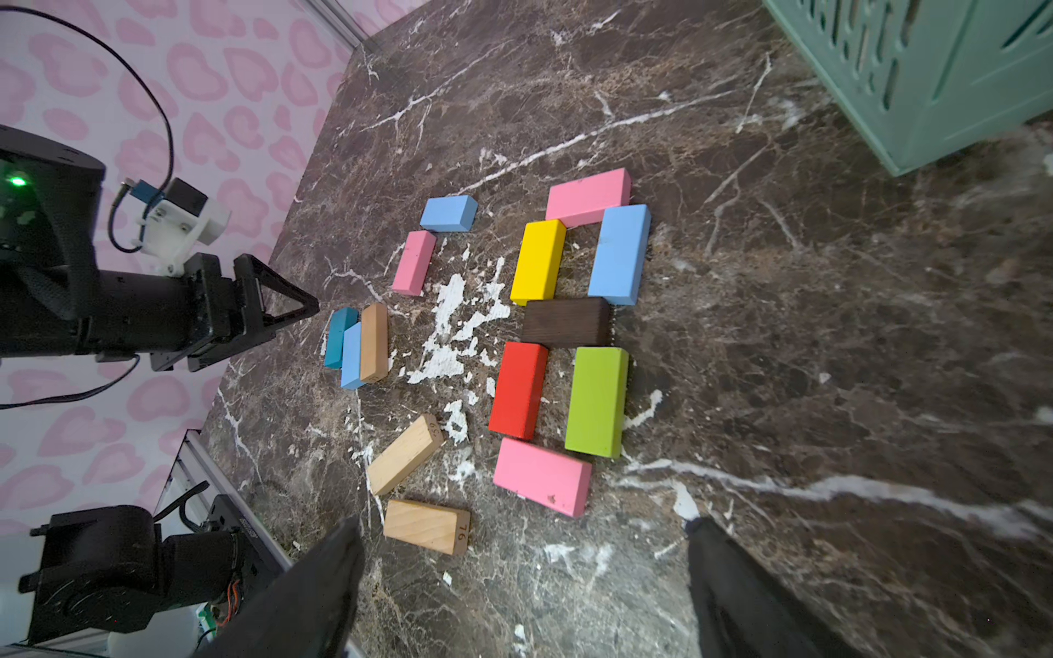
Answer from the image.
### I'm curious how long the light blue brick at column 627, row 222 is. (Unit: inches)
Roughly 2.5 inches at its longest.

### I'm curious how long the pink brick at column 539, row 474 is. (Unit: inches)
Roughly 2.4 inches at its longest.

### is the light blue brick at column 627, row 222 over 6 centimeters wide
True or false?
False

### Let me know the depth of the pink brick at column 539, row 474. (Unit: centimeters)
Depth: 22.9 centimeters.

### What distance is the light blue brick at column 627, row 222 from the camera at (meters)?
Somewhere near 0.244 meters.

